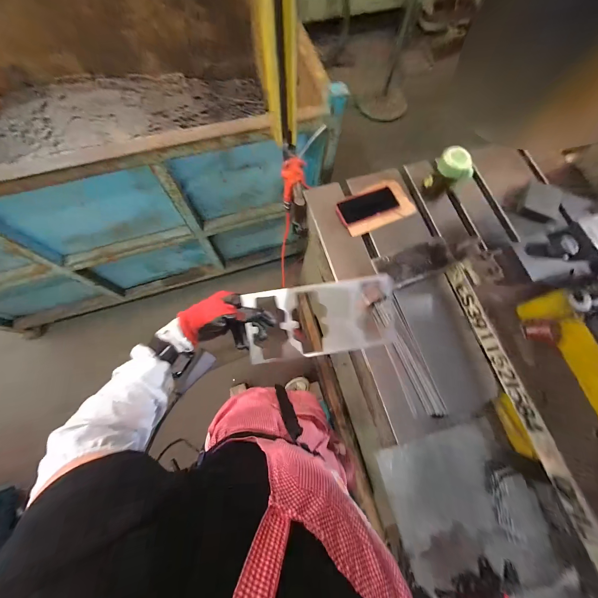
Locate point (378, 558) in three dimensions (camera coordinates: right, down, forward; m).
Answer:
(0.073, 0.238, 0.240)

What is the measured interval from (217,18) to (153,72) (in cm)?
47.7

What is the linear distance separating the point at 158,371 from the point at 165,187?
0.750 m

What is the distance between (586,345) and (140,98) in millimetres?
2014

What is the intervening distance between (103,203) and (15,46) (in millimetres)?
921

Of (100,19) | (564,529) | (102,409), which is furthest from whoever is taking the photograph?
(100,19)

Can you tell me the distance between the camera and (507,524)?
1.596ft

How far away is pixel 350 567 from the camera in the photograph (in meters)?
0.217

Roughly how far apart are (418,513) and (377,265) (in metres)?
0.501

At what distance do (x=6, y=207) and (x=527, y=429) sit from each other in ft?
4.999

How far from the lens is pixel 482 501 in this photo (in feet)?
1.712

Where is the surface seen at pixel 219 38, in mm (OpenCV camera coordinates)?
(-473, -1557, 1562)

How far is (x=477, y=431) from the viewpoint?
1.844 feet

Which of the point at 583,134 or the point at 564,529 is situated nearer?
the point at 564,529

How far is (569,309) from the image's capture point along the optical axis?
1.436 feet

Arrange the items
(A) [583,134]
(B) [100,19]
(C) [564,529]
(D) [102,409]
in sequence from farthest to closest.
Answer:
1. (B) [100,19]
2. (A) [583,134]
3. (C) [564,529]
4. (D) [102,409]

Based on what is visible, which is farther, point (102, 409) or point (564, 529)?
point (564, 529)

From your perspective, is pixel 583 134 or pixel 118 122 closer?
pixel 583 134

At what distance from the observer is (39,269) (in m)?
1.184

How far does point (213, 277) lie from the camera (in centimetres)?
160.2

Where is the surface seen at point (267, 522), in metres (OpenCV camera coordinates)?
(-0.024, 0.168, 0.197)

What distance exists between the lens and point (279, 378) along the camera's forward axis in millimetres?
1354

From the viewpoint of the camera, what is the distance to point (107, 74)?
141.6cm
